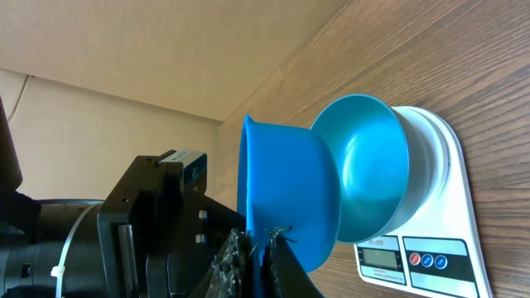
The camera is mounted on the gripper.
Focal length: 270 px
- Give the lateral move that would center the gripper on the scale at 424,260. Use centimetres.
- right: 17.5 cm
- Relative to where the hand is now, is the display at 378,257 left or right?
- right
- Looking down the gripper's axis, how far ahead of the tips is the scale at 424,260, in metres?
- 0.142 m
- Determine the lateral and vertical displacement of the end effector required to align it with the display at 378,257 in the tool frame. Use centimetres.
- right: 14.6 cm, down: 19.8 cm
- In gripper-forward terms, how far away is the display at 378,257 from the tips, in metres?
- 0.180 m
